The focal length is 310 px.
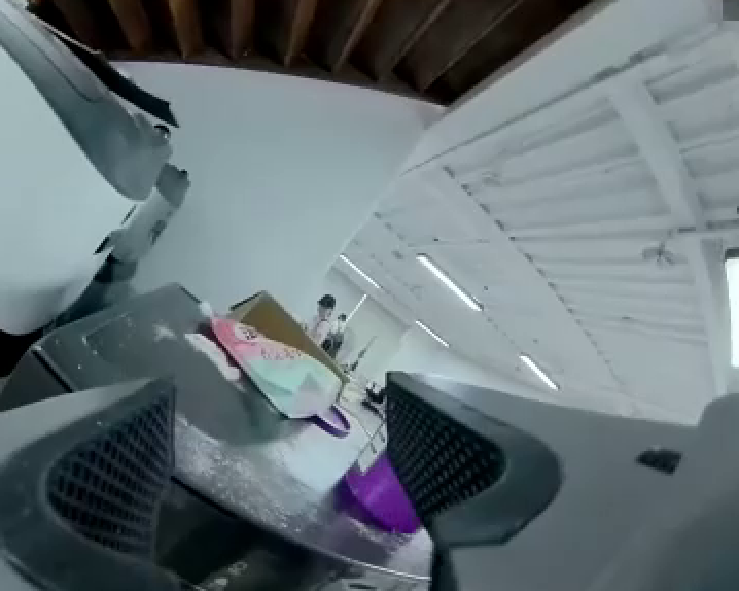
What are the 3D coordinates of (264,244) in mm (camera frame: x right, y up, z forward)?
(-510, 244, 1454)

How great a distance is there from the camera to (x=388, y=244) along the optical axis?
4088mm

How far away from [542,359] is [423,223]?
113.10 inches

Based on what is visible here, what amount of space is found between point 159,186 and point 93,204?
2.261ft

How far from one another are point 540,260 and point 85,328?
3.220 m

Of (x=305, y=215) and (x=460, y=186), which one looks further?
(x=460, y=186)

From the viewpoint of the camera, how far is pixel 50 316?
1.181 ft

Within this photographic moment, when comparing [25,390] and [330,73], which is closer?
[25,390]

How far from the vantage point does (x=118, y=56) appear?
936 mm

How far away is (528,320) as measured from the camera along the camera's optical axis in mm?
3853

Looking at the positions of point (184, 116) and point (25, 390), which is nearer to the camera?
point (25, 390)

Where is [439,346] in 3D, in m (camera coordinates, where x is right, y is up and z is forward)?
(1.319, -0.976, 6.144)

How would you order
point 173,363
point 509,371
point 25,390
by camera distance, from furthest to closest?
point 509,371, point 173,363, point 25,390

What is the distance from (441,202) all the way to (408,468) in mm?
2866

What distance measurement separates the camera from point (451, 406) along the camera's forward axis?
79mm

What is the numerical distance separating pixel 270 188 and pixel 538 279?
266.0 centimetres

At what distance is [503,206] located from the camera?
8.228 feet

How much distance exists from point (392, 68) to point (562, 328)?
333.9 cm

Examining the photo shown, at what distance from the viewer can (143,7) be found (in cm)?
77.5

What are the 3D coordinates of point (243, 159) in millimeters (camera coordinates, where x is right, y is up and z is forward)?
(-593, 653, 1317)

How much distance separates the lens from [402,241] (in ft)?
12.817

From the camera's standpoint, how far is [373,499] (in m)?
0.399

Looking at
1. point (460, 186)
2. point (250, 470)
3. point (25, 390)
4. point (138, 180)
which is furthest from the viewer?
point (460, 186)
